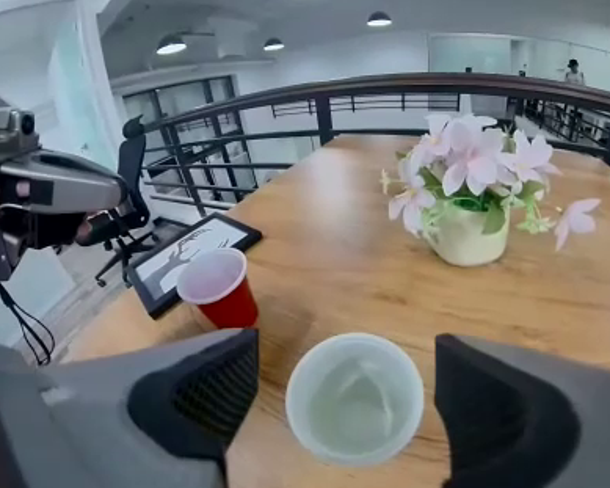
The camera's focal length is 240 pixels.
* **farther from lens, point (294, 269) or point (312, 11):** point (312, 11)
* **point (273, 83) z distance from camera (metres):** 5.79
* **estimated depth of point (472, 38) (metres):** 3.28
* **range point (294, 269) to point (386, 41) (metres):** 6.19
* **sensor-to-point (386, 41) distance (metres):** 4.06
